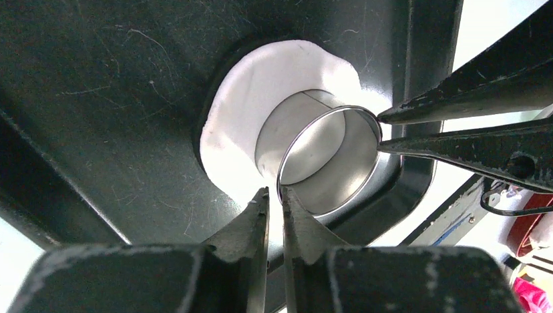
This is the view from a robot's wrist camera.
How far from the camera would you say the dough at (236, 110) is in cm? I'd say 14.6 cm.
The point at (169, 49) closer than the point at (167, 207)? Answer yes or no. yes
How far away does the steel cup at (330, 163) sit from the point where this was shot in cm? Estimated at 19.8 cm.
Is it the point at (512, 139) or the point at (371, 227) that's farther from the camera? the point at (371, 227)
In this image, is the point at (308, 247) over 20 cm away from the camera? Answer yes or no. no
Where along the depth axis is the point at (311, 235), counting from the camera in cm? It's roughly 8.4 cm from the lens.
I want to know how far the steel cup at (330, 163) is from the dough at (236, 110). Answer in cm. approx 8.3 cm
How far off is the point at (27, 22) from whoever took this picture in cm? The depth is 9.8 cm.
